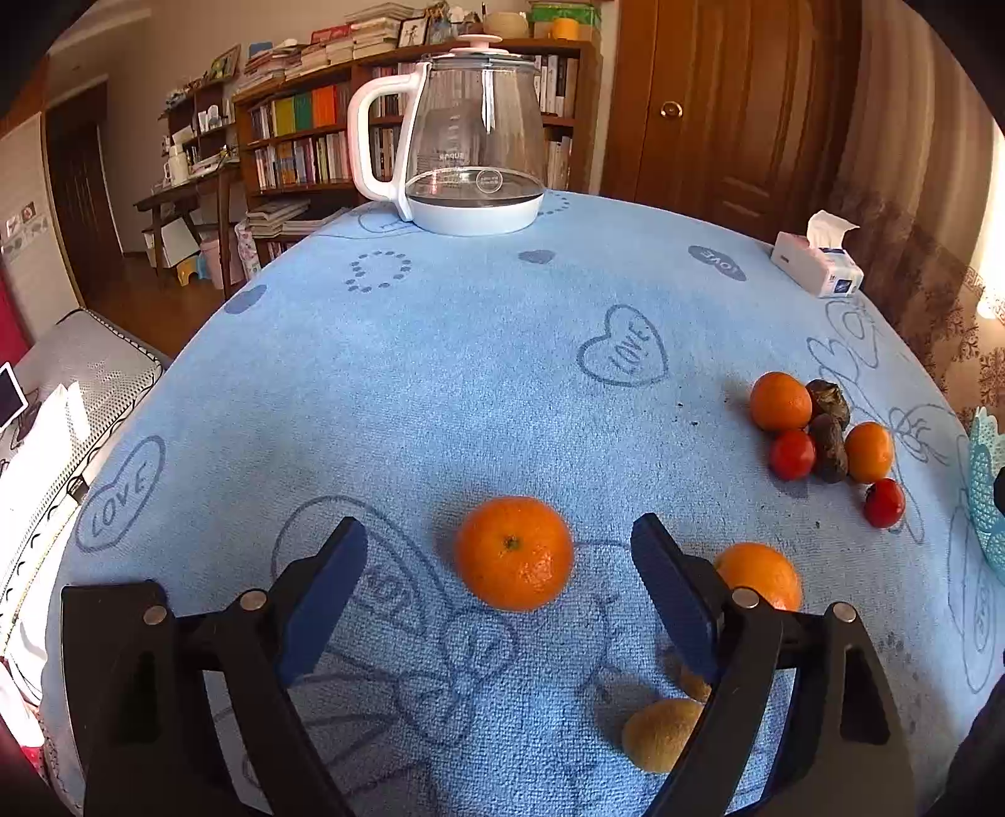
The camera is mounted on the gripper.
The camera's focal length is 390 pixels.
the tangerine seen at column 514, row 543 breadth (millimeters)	38
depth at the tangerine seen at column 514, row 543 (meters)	0.11
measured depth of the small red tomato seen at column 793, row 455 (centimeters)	16
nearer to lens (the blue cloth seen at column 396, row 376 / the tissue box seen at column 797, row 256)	blue cloth
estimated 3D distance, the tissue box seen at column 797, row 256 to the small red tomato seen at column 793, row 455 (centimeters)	36
